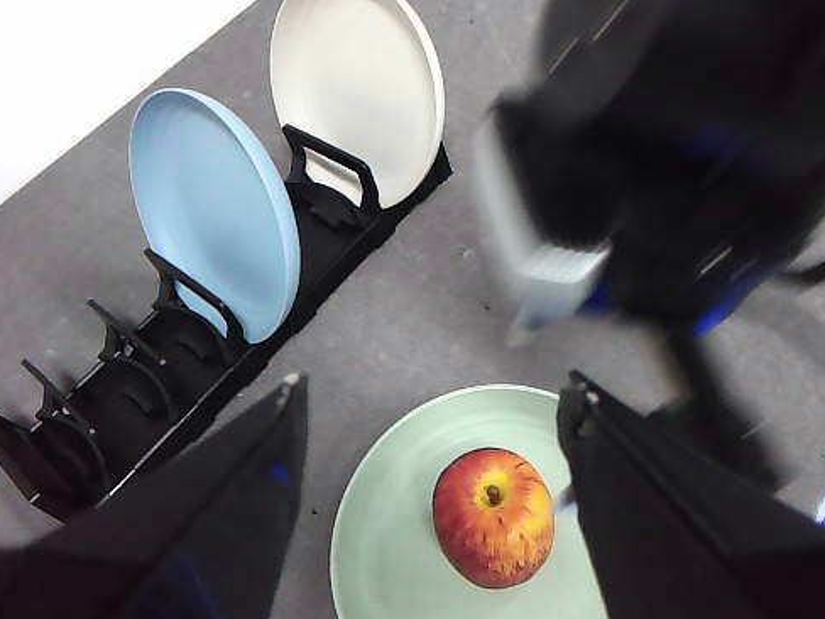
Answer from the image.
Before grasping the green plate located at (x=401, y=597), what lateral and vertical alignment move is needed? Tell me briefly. Go 21 mm left and 297 mm down.
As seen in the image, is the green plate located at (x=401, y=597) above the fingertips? No.
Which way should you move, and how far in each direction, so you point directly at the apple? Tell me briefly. The move is 32 mm right and 210 mm down.
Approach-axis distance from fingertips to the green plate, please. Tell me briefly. 253 mm ahead.
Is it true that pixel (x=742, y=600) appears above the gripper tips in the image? No.
